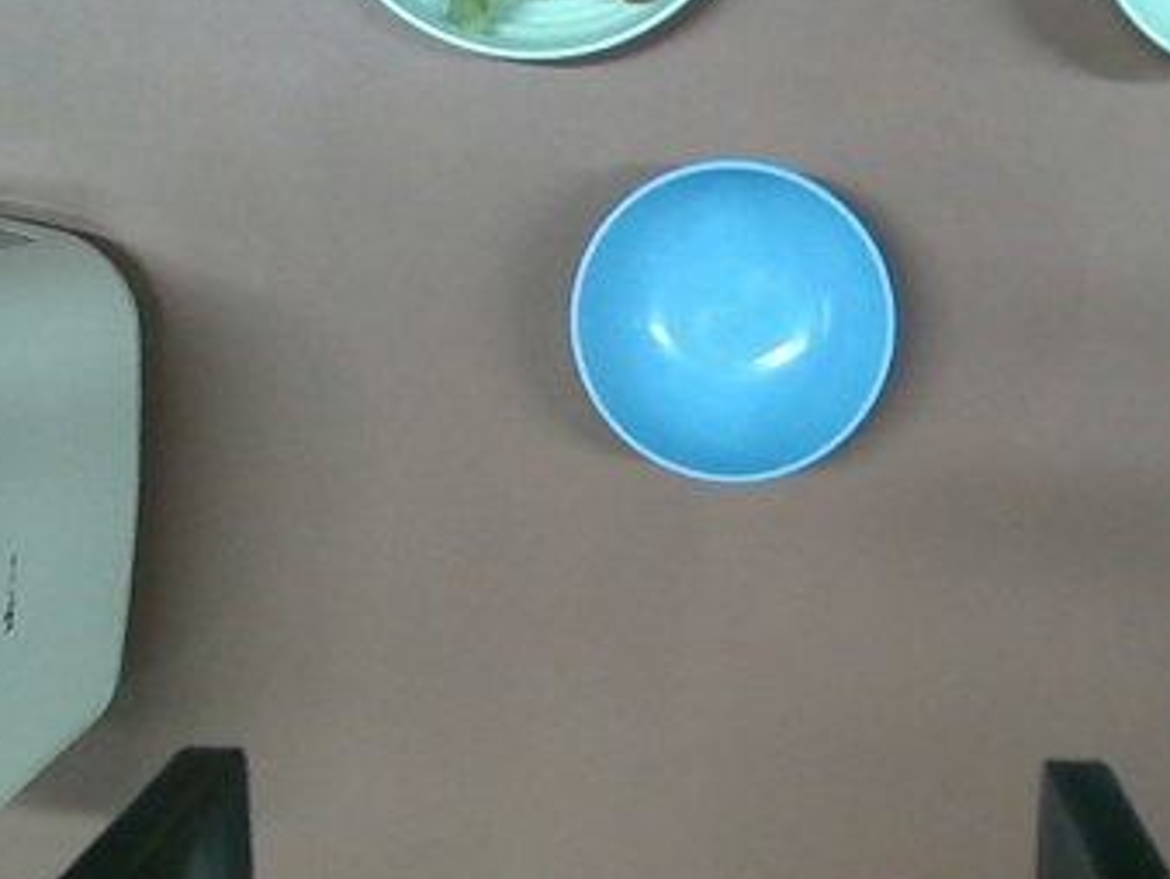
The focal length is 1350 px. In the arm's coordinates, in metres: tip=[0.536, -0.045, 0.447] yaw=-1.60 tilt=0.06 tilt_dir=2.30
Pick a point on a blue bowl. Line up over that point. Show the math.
Blue bowl: pixel (732, 285)
Spot straight below the gripper: (749, 339)
Gap right in the image ≈ -0.008 m
Gap up in the image ≈ 0.025 m
Image right, in the arm's axes = (cos(yaw), sin(yaw)) = (cos(-1.60), sin(-1.60)) = (-0.029, -1.000)
Image up, in the arm's axes = (-sin(yaw), cos(yaw)) = (1.000, -0.029)
Move = gap right × image right + gap up × image up = -0.008 × (-0.029, -1.000) + 0.025 × (1.000, -0.029) = (0.025, 0.007) m
New position = tip + move = (0.536, -0.045) + (0.025, 0.007) = (0.561, -0.038) m
Length of the move = √(0.025² + 0.007²) = 0.026 m
Lined up before moving (within 0.02 m)? 0.026 ≥ 0.02, so no
